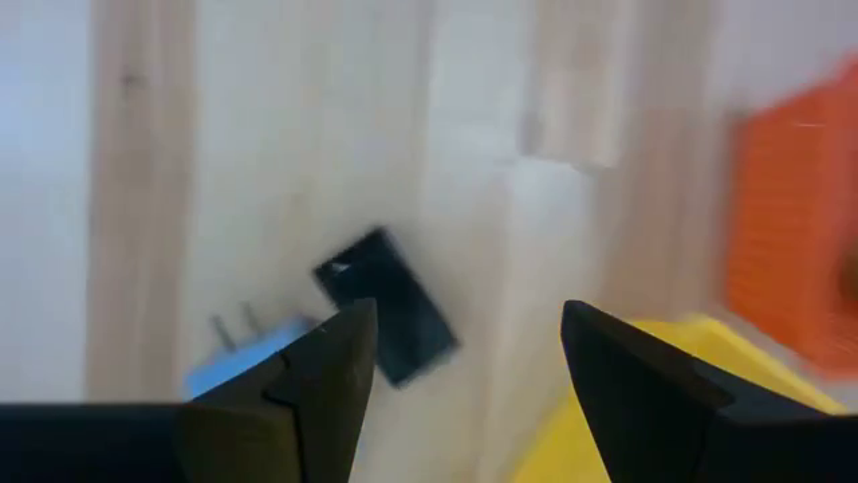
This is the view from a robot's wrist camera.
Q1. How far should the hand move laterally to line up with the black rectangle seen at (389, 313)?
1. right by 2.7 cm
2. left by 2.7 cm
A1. 2

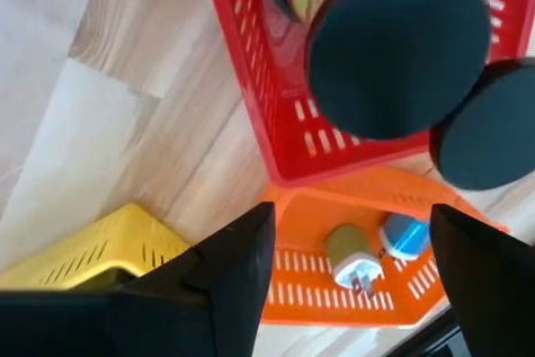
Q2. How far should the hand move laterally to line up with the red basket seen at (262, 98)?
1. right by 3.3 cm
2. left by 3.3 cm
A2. 2

